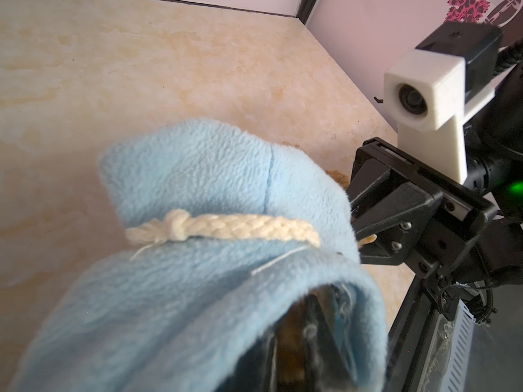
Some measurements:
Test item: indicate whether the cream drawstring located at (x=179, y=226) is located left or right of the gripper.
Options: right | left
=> left
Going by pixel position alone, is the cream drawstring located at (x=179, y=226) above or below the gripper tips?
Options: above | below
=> above
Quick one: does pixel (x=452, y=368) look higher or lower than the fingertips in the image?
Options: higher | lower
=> lower
